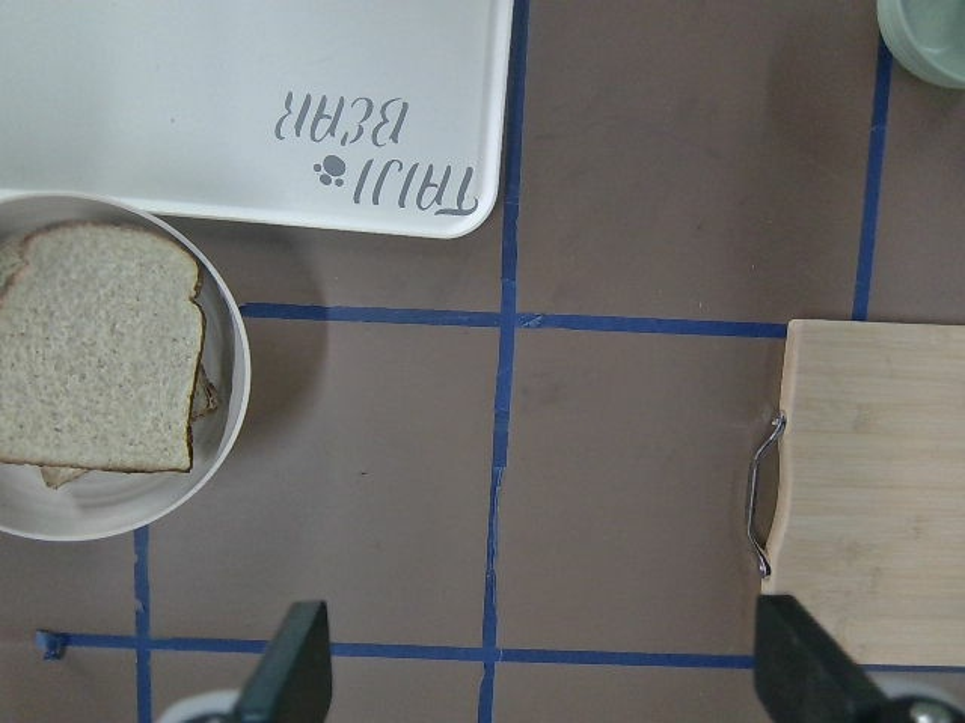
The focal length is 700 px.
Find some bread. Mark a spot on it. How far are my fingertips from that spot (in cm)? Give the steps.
Where the fingertips would meet: at (538, 618), depth ~ 16.0 cm
Bread: at (101, 320), depth ~ 39.2 cm
Forward = object depth - fingertip depth = 39.2 - 16.0 = 23.2 cm
Right of the fingertips ~ -23.0 cm
Down from the fingertips ~ -8.1 cm
Distance = sqrt(forward**2 + right**2 + down**2) = sqrt(23.2**2 + (-23.0)**2 + (-8.1)**2) = 33.7 cm
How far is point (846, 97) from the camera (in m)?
0.453
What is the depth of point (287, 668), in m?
0.118
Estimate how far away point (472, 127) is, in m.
0.450
